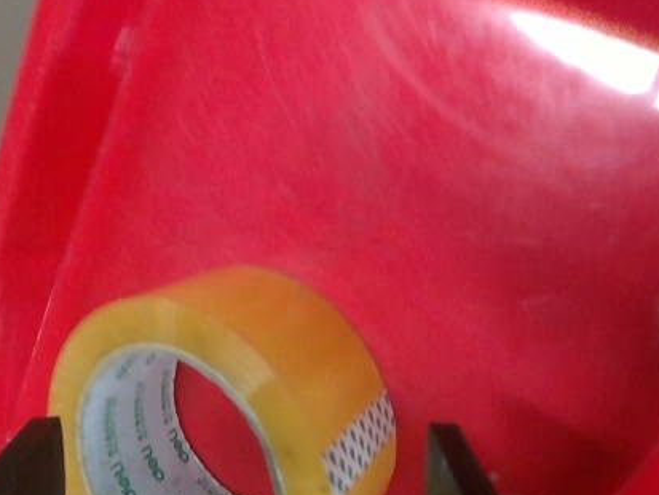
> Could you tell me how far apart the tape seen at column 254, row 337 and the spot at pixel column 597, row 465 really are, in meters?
They're about 0.103m apart.
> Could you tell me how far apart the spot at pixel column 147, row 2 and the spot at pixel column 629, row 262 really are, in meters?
They're about 0.182m apart.
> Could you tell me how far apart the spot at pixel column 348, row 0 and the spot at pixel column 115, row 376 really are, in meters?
They're about 0.144m apart.
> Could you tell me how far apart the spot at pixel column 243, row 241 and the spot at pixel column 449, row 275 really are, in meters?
They're about 0.075m apart.
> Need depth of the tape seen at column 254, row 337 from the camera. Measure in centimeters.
The depth is 17.7cm.
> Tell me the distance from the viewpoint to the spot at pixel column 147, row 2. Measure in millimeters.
It's about 221mm away.
